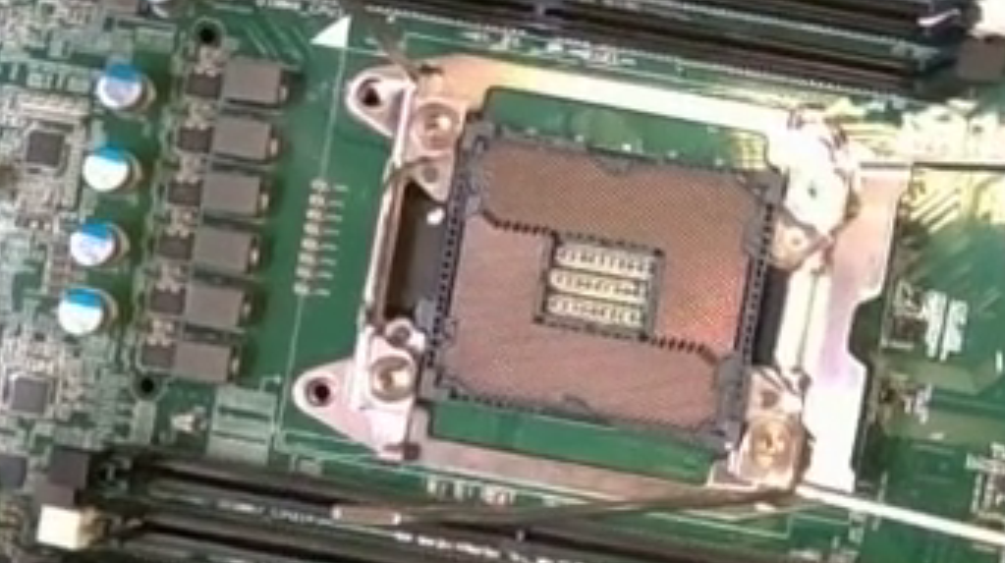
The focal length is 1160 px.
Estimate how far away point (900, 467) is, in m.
0.215
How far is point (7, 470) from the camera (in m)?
0.217
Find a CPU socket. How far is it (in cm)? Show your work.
Location: (555, 278)
Edges: (374, 246), (847, 331)
Size in the image = sqrt((847 - 374)**2 + (331 - 246)**2) = 481 px
Physical size ~ 8.6 cm
Depth = focal length * physical size / size in the image = 1160 * 8.6 / 481 = 20.7 cm
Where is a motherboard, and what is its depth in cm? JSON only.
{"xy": [726, 337], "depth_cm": 21.3}
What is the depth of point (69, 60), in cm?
21.7
